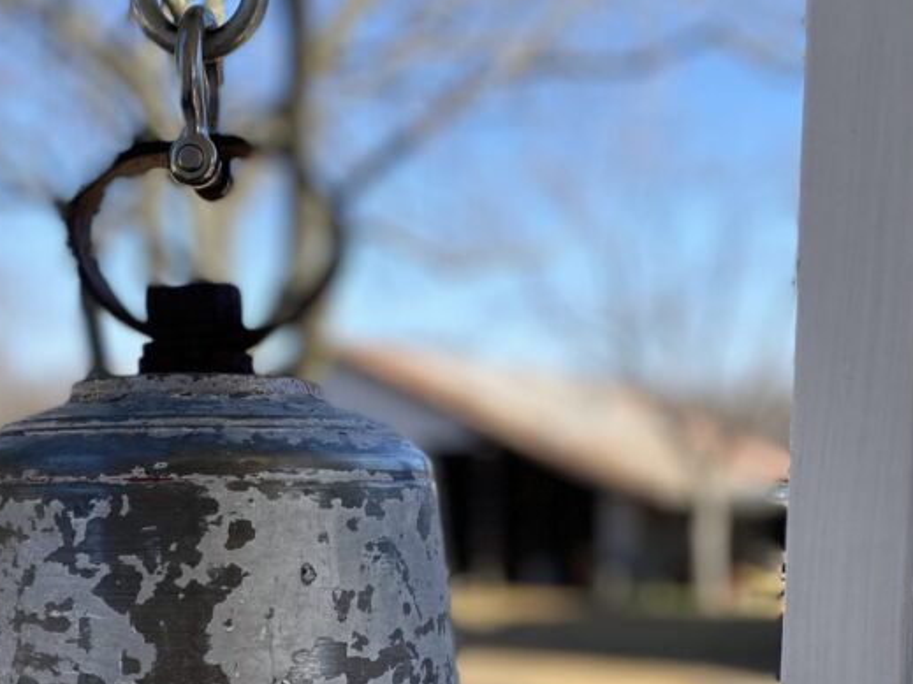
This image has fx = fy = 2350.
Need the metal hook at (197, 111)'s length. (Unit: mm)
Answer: 53
